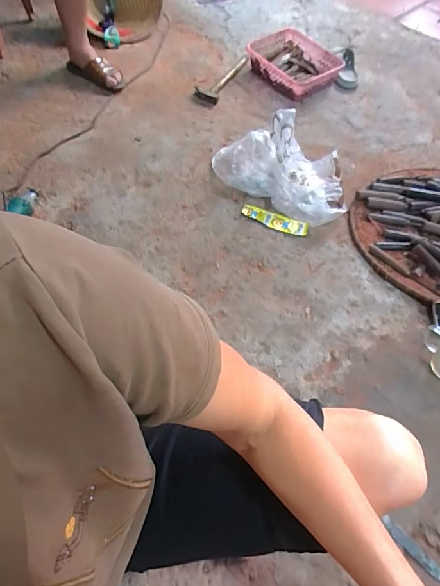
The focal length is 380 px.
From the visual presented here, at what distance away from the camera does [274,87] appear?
1.303 metres

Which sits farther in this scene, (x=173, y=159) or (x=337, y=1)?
(x=337, y=1)

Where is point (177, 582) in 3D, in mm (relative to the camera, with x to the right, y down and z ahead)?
(-63, 435, 571)

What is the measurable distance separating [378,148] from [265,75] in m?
0.468

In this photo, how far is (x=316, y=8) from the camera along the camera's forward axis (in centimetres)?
157.0

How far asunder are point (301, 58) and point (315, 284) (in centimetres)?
91.6

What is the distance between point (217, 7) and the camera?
1446 mm

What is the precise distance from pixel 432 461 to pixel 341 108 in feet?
3.655

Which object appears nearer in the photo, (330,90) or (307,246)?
(307,246)

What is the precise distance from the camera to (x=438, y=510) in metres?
0.631

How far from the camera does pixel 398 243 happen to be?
950mm

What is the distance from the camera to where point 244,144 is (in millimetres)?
1025

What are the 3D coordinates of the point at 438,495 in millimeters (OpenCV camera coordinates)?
(369, 343, 642)

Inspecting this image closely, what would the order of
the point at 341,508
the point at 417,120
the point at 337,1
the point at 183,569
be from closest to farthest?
the point at 341,508, the point at 183,569, the point at 417,120, the point at 337,1

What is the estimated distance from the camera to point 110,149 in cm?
109.0

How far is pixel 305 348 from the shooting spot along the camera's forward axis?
805 mm

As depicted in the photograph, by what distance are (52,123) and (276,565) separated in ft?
3.836

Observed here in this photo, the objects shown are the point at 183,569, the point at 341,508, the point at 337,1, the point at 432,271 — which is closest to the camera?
the point at 341,508

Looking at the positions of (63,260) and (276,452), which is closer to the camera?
(63,260)

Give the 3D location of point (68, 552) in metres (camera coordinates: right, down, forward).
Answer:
(-0.090, 0.154, 0.225)

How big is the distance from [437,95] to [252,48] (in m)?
0.662

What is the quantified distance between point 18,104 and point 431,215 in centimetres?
120.8

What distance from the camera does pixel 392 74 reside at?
135.5 cm
